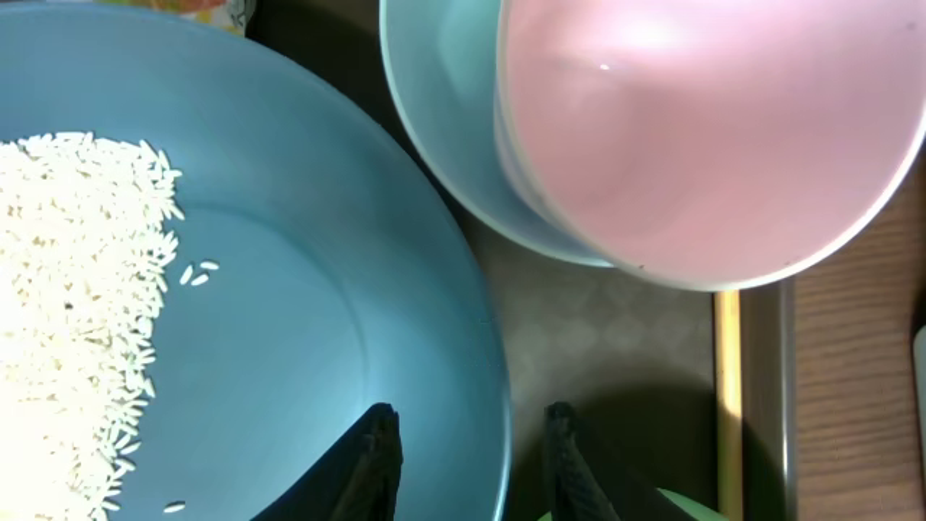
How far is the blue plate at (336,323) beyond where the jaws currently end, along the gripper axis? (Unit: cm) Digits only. 6.0
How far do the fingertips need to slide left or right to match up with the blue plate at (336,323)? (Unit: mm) left: 42
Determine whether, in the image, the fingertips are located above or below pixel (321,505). above
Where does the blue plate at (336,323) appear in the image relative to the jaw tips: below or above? above
